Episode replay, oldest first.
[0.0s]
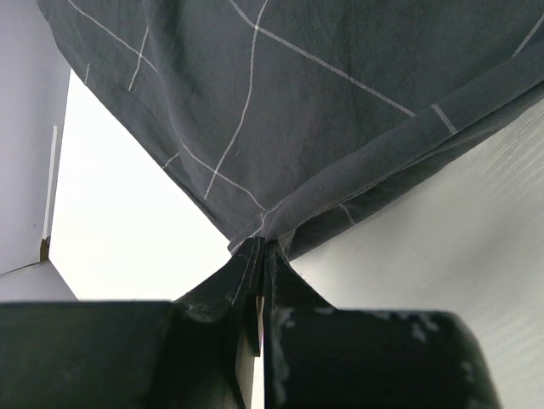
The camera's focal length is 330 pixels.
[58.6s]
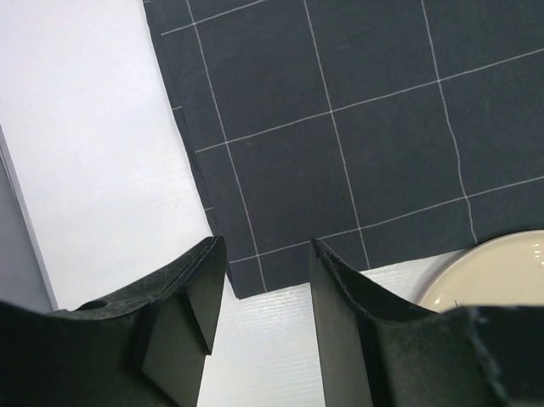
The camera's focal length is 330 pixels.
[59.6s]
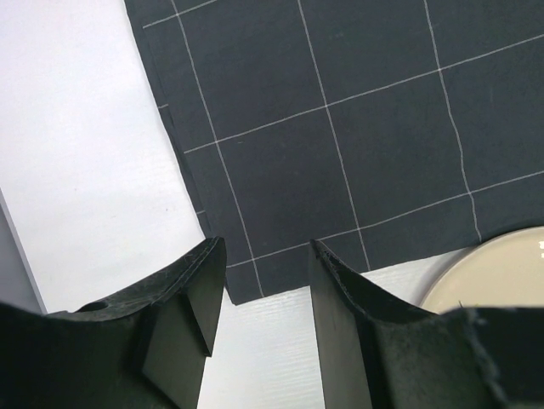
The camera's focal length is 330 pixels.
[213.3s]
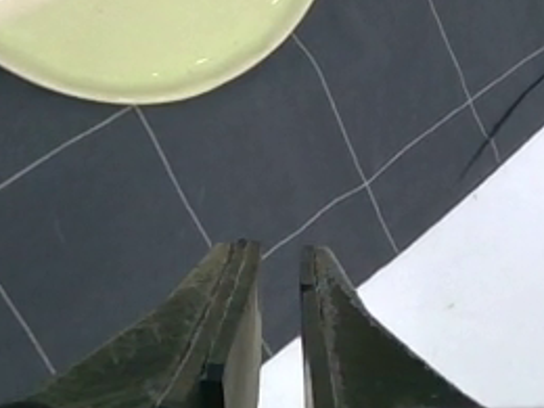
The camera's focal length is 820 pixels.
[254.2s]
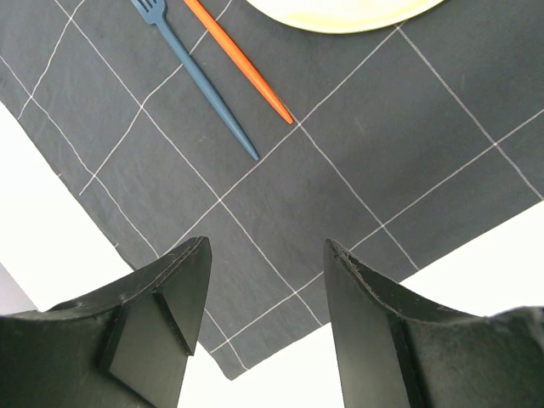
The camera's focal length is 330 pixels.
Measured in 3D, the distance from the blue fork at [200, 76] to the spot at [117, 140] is ten centimetres.
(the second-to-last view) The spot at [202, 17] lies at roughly thirty-six centimetres from the camera.
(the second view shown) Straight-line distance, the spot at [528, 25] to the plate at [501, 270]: nineteen centimetres.
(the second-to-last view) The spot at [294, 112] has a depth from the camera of thirty-nine centimetres.
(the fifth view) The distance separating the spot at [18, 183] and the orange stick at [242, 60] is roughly twenty-eight centimetres.
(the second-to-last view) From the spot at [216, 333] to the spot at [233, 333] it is one centimetre.
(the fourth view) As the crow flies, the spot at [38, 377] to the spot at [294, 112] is sixteen centimetres.
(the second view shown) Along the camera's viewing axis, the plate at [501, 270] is twenty-six centimetres out.
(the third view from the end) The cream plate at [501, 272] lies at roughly twenty-five centimetres from the camera.
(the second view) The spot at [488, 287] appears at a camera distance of twenty-six centimetres.
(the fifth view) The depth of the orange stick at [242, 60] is twenty-four centimetres.
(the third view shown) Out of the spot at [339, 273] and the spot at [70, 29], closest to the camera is the spot at [339, 273].
